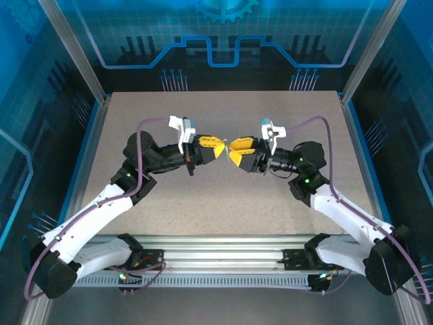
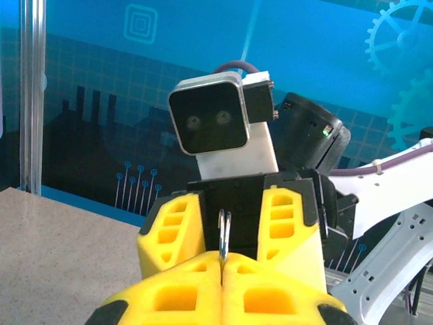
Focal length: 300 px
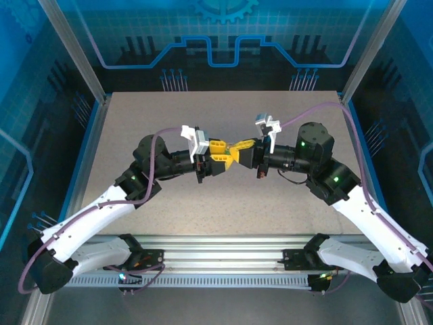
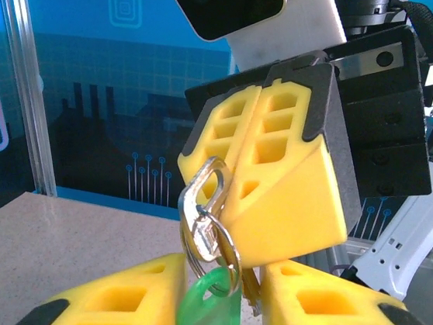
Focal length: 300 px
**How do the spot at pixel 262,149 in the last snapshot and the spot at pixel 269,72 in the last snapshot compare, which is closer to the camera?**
The spot at pixel 262,149 in the last snapshot

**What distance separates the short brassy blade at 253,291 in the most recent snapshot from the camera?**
About 90 mm

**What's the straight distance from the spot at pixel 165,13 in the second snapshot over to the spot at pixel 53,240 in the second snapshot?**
About 553 mm

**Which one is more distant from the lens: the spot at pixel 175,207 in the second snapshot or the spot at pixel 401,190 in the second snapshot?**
The spot at pixel 401,190 in the second snapshot

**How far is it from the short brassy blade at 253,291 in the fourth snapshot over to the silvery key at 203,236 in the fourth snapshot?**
About 31 mm

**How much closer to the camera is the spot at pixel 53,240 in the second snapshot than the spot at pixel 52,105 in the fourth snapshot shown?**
118 mm

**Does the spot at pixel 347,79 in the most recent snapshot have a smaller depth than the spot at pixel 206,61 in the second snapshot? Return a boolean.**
True

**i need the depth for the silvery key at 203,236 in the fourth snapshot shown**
About 71 mm

